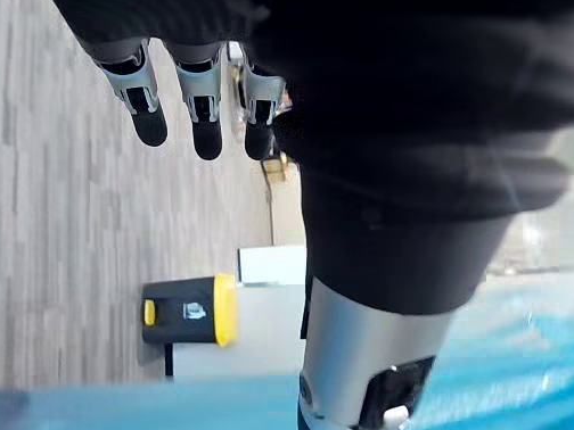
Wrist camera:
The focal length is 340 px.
<question>Farther one, the surface at (105, 7) or the yellow-lidded can @ (188, 314)?</question>
<answer>The yellow-lidded can @ (188, 314).</answer>
<question>How far is the surface at (31, 42) from where the picture was taken?</question>
<answer>About 103.3 cm.</answer>
<question>What distance is the surface at (6, 84) from the camera at?</question>
<answer>About 93.7 cm.</answer>
<question>Estimate how far from the lens the surface at (44, 205) is.</question>
<answer>About 106.6 cm.</answer>
<question>what is distance of the surface at (149, 87) to the camera</question>
<answer>About 14.9 cm.</answer>
<question>How far does the surface at (93, 346) lie from the point of view of this shot?</question>
<answer>About 128.3 cm.</answer>
